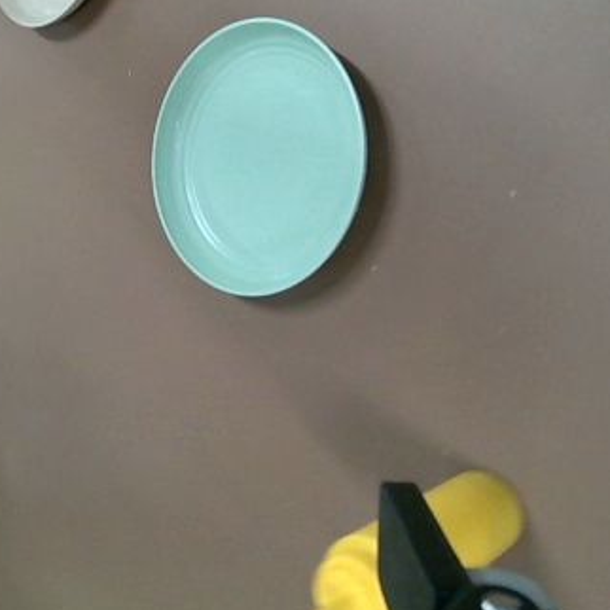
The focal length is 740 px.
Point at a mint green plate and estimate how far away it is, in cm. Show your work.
Position in the image: (258, 161)
Edges: (259, 19), (259, 294)
Size in pixels = 294 - 19 = 275 px
Physical size: about 19.6 cm
Distance from the camera = focal length * physical size / size in pixels = 740 * 19.6 / 275 = 52.7 cm
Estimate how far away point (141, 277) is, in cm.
64.5
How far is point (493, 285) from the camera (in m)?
0.43
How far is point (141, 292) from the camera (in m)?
0.65
